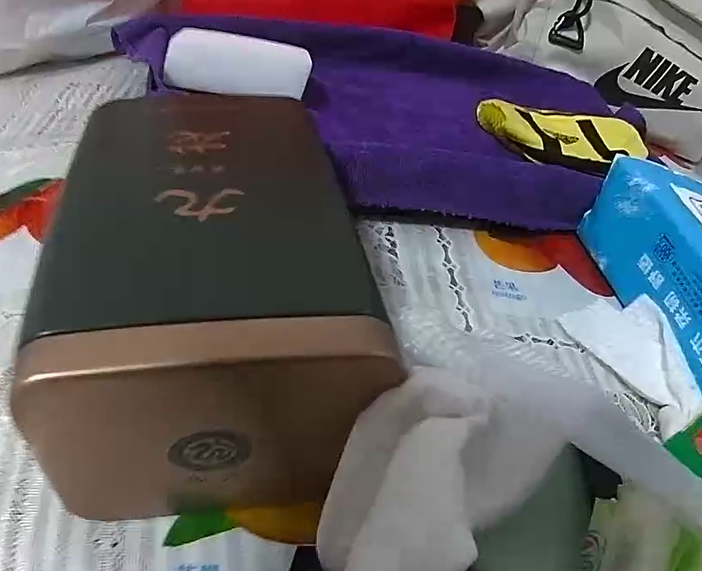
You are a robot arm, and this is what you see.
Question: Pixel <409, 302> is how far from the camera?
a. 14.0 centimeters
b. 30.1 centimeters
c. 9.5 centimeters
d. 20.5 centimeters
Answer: d

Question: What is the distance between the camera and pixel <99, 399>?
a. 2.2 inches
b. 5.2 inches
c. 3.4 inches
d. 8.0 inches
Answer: c

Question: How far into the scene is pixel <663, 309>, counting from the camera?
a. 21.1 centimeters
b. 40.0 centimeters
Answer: a

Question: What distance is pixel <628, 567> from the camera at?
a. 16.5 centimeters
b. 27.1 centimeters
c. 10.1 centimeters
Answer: c

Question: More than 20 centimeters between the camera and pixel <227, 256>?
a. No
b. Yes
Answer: a

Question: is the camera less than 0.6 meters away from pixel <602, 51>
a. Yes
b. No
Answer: a

